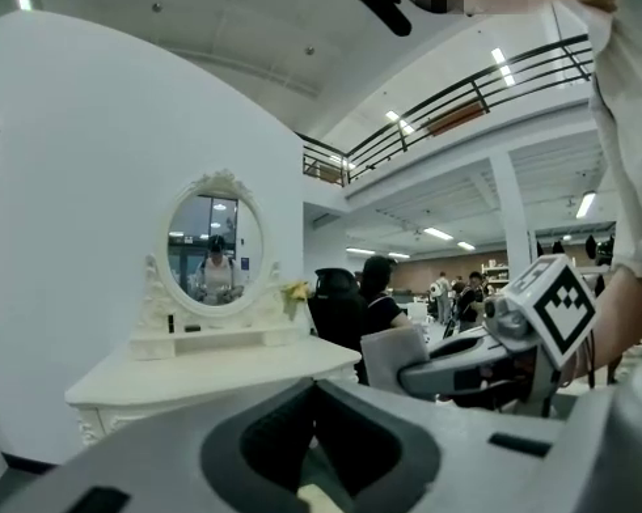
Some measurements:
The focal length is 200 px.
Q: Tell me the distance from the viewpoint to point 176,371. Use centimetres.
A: Approx. 51.1 cm
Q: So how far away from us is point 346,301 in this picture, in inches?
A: Approx. 41.6 in
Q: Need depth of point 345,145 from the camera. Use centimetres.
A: Approx. 372.3 cm
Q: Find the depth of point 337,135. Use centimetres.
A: Approx. 350.6 cm
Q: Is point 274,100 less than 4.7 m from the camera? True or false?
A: True
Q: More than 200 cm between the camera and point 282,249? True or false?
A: False
